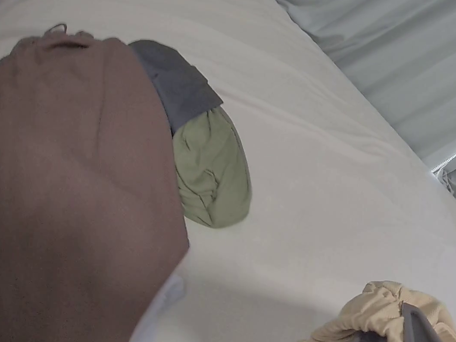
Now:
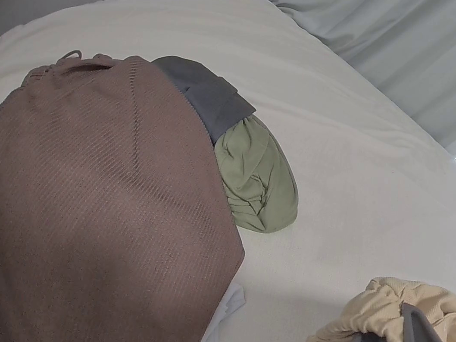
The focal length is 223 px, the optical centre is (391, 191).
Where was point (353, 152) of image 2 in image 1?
[321, 154]
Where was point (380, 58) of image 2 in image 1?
[368, 62]
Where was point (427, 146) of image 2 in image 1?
[403, 155]
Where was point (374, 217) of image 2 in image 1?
[332, 222]
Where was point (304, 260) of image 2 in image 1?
[249, 259]
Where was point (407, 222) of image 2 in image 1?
[366, 230]
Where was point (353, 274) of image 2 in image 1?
[299, 278]
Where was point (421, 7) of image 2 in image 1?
[415, 17]
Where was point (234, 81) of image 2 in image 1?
[208, 71]
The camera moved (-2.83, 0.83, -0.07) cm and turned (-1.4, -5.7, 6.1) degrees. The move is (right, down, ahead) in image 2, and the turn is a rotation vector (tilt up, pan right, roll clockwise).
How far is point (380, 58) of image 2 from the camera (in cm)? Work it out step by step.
Same point in image 1: (368, 62)
Lens distortion: too large to triangulate
Estimated depth ≈ 99.1 cm
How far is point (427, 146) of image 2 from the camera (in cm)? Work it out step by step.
Same point in image 1: (403, 155)
Lens distortion: small
With the camera's turn undone = (403, 155) rotated by (1.4, 5.7, -6.1) degrees = (421, 147)
Disparity in x = 421 - 427 = -6 px, too small to triangulate
Estimated depth ≈ 99.5 cm
